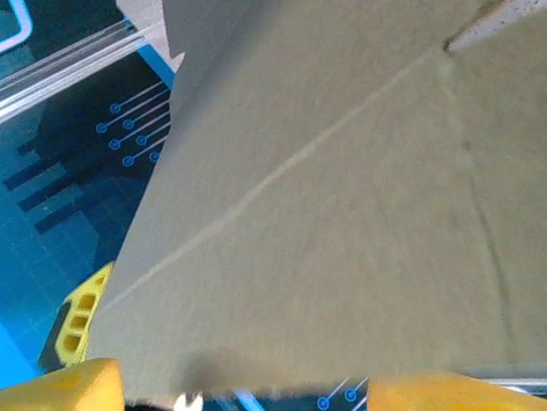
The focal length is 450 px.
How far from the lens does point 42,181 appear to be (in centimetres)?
66.4

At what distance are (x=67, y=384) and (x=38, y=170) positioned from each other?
2.236 ft

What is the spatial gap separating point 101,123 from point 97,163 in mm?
74

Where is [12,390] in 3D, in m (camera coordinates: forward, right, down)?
(0.073, -0.044, 0.032)

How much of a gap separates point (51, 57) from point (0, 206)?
253 mm

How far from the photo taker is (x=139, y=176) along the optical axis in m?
0.703

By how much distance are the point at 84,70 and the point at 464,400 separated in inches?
31.01

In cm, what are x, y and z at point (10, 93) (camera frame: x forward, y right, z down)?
(67.0, -40.6, -17.4)

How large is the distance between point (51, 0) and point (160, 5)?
16.5cm

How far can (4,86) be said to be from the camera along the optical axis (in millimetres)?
669

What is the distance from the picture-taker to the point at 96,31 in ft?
2.408

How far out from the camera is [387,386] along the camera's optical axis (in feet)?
0.272

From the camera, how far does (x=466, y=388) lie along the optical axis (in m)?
0.077

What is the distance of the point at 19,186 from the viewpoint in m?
0.653

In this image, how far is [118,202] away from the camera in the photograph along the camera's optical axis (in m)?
0.681

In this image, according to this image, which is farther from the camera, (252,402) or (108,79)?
(108,79)

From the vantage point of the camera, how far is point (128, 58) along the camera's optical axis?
0.778 metres

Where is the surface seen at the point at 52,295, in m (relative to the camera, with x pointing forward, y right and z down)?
(0.609, -0.310, 0.127)

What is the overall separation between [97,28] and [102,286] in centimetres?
61.8
